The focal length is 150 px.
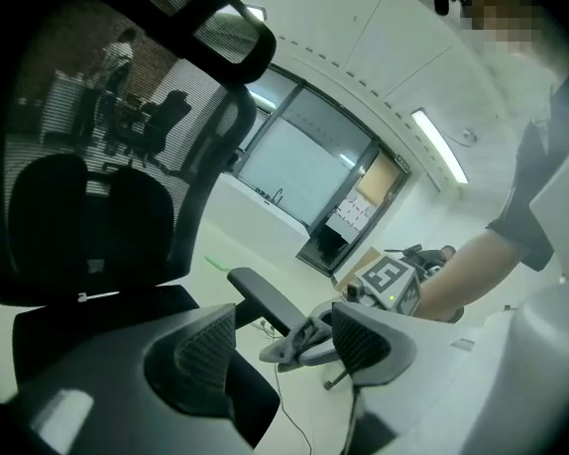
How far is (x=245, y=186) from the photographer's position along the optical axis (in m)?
2.37

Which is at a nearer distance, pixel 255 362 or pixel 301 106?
pixel 255 362

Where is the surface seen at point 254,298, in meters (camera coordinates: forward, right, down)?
(0.303, -0.066, 0.156)

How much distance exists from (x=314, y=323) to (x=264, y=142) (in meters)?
2.85

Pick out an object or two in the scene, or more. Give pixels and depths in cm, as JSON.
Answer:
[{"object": "cloth", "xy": [296, 344], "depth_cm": 15.3}, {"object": "armrest", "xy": [266, 298], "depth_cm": 31.4}]

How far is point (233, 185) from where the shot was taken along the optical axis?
178.3cm

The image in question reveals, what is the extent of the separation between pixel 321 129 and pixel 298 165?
796 mm

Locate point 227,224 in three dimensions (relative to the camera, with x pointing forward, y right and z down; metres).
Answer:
(1.884, -0.742, -0.042)

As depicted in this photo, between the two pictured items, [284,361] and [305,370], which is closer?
[284,361]

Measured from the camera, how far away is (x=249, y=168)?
257.9 centimetres

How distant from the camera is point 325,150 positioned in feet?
8.16

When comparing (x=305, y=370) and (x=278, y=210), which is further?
(x=278, y=210)

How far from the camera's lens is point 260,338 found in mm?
910

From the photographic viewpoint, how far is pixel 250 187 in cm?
263.8

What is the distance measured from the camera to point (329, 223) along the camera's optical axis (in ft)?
9.03

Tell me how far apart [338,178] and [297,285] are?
6.503 ft

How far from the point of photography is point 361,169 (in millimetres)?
2520

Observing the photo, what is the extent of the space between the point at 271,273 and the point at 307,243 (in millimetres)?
1243
